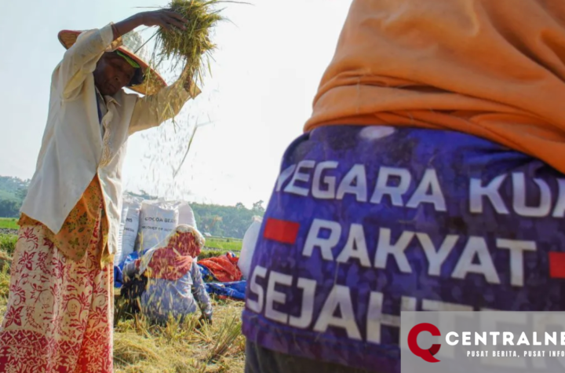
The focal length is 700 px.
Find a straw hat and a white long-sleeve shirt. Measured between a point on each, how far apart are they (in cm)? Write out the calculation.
Straw hat: at (126, 49), depth ≈ 243.9 cm
White long-sleeve shirt: at (85, 137), depth ≈ 230.4 cm
Gap in the image plane ≈ 32.9 cm
Depth gap = 243.9 - 230.4 = 13.5 cm
Distance = sqrt(gap in the image plane^2 + depth gap^2) = sqrt(32.9^2 + 13.5^2) = 35.6 cm
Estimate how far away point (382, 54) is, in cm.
132.0
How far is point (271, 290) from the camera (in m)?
1.288
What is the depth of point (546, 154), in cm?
124.4
